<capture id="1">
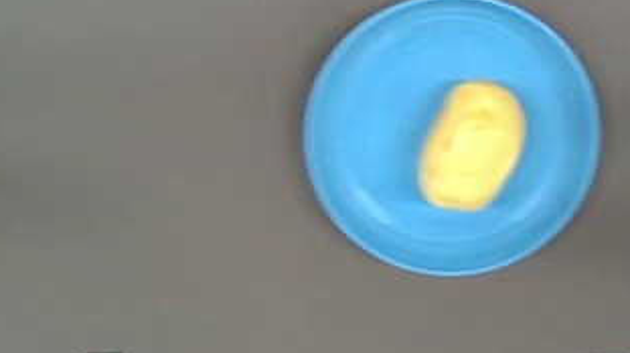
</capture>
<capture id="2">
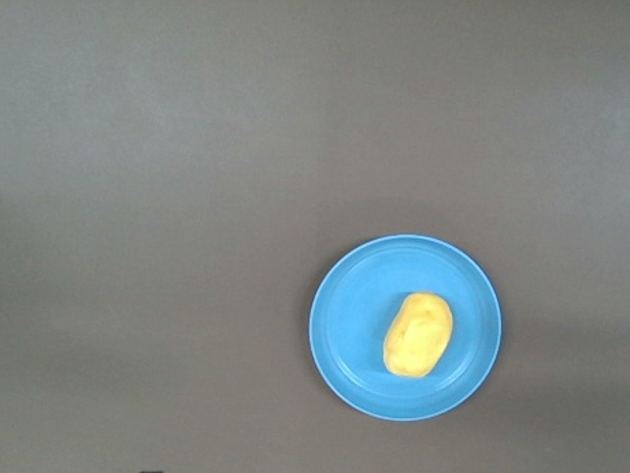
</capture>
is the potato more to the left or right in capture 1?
right
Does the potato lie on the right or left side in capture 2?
right
